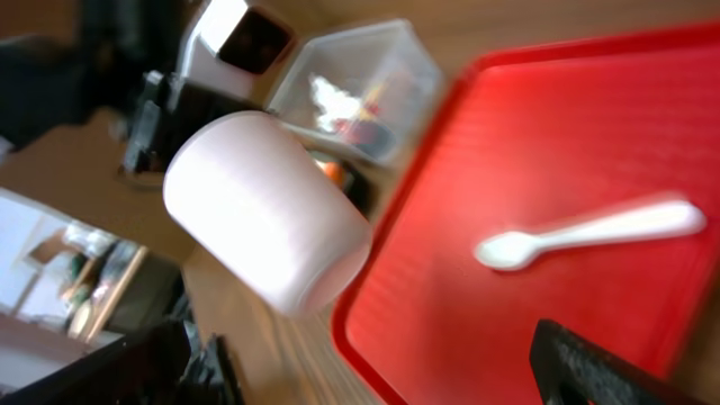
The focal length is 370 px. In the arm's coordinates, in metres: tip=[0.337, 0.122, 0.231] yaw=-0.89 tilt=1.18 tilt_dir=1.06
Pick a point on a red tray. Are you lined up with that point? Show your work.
Red tray: at (576, 129)
Where the gripper would land if lowered straight down: below the picture
Offset right in the picture: about 0.056 m
Offset up in the picture: about 0.223 m
Picture right, in the arm's axes = (cos(yaw), sin(yaw)) = (cos(-0.89), sin(-0.89)) = (0.629, -0.777)
Picture up, in the arm's axes = (-sin(yaw), cos(yaw)) = (0.777, 0.629)
Move = offset right * picture right + offset up * picture up = 0.056 * (0.629, -0.777) + 0.223 * (0.777, 0.629) = (0.208, 0.097) m
Target = tip + move = (0.337, 0.122) + (0.208, 0.097) = (0.545, 0.219) m
Distance to move = sqrt(0.208^2 + 0.097^2) = 0.230 m
Lined up (within 0.02 m)? 0.230 >= 0.02, so no
